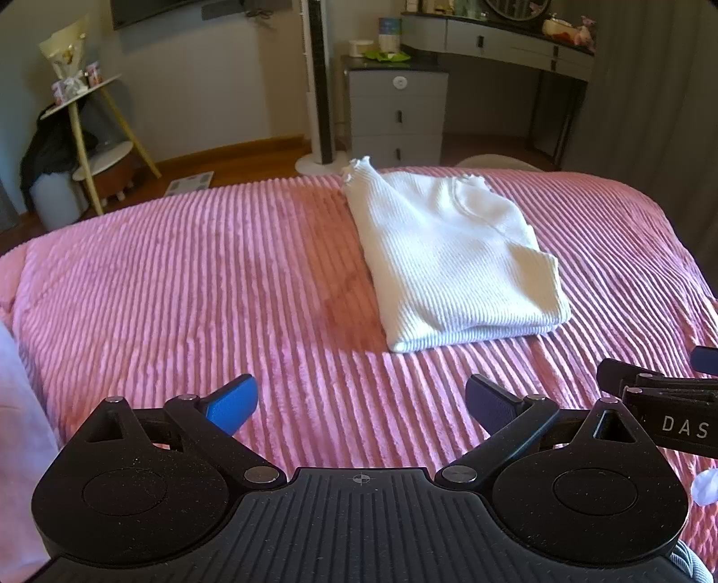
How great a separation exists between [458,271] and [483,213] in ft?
0.42

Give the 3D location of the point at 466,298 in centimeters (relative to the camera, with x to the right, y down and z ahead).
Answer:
(10.4, -0.1, 32.7)

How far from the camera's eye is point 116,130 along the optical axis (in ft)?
4.35

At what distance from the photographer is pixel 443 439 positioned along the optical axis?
0.884 ft

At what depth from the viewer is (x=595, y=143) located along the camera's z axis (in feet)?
3.88

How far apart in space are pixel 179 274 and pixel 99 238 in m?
0.24

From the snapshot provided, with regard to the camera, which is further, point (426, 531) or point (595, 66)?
point (595, 66)

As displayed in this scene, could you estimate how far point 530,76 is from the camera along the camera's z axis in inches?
55.21

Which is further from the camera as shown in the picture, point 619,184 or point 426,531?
point 619,184

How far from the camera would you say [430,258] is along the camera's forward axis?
1.191 ft

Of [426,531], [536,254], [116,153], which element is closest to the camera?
[426,531]

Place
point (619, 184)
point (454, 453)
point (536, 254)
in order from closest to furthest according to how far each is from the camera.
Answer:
point (454, 453)
point (536, 254)
point (619, 184)

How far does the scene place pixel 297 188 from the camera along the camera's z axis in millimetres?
517

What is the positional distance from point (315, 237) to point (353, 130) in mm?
1041

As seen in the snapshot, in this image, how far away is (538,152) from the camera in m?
1.68

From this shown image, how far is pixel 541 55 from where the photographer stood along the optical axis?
3.325 ft

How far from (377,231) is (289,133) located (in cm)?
157.9

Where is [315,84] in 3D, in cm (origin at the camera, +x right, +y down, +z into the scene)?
(-20.5, -92.5, 124.1)

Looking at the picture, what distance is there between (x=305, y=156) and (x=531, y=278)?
1539 millimetres

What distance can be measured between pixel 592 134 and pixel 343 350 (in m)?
1.62

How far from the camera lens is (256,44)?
1.25m

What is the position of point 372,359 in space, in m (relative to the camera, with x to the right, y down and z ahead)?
(0.009, 0.059, 0.325)

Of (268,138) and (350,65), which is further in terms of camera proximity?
(268,138)
